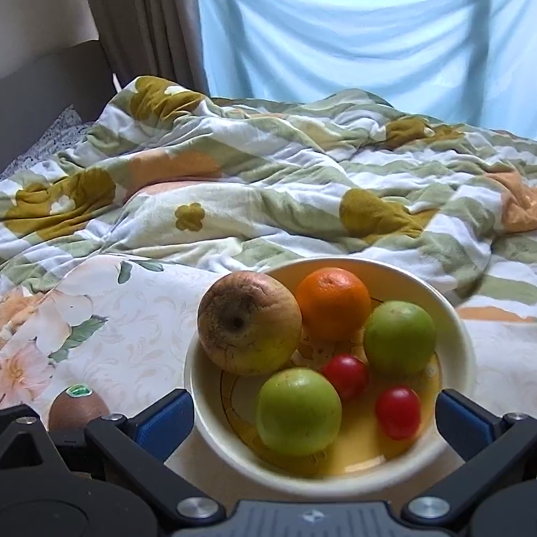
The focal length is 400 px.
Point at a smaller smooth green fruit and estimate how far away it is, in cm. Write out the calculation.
Pixel: (299, 405)
Edge pixels: (256, 412), (341, 412)
Size in the image = 341 - 256 = 85 px
True size: about 4.9 cm
Depth = focal length * true size / size in the image = 400 * 4.9 / 85 = 23.1 cm
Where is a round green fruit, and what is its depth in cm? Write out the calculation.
Pixel: (398, 341)
Edge pixels: (399, 301), (399, 376)
Size in the image = 376 - 301 = 75 px
True size: about 5.1 cm
Depth = focal length * true size / size in the image = 400 * 5.1 / 75 = 27.2 cm
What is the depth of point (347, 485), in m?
0.195
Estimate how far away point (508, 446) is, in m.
0.075
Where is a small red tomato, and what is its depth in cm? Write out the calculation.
Pixel: (398, 405)
Edge pixels: (376, 414), (420, 412)
Size in the image = sqrt((420 - 376)^2 + (414 - 412)^2) = 44 px
True size: about 2.7 cm
Depth = focal length * true size / size in the image = 400 * 2.7 / 44 = 24.5 cm
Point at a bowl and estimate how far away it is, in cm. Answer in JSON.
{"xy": [210, 386], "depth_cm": 26.4}
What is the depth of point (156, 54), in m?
1.201
